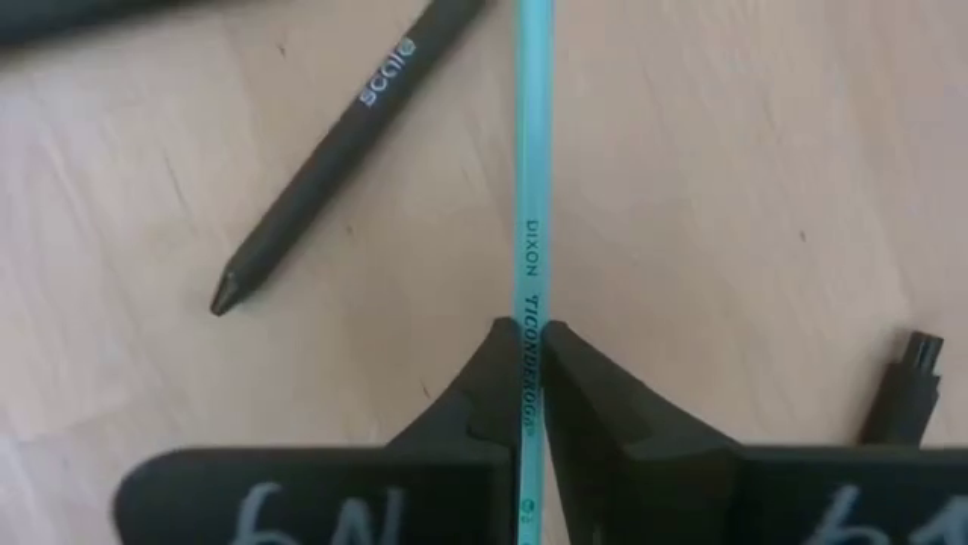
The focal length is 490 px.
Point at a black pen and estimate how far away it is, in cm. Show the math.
Pixel: (338, 156)
Edge pixels: (325, 137), (359, 164)
Span in pixels = √((359 - 325)² + (164 - 137)²) = 43 px
True span ≈ 1.0 cm
Distance = focal length · true span / span in pixels = 490 · 1.0 / 43 = 11.4 cm
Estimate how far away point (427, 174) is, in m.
0.12
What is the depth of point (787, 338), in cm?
13.0
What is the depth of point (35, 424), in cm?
12.8
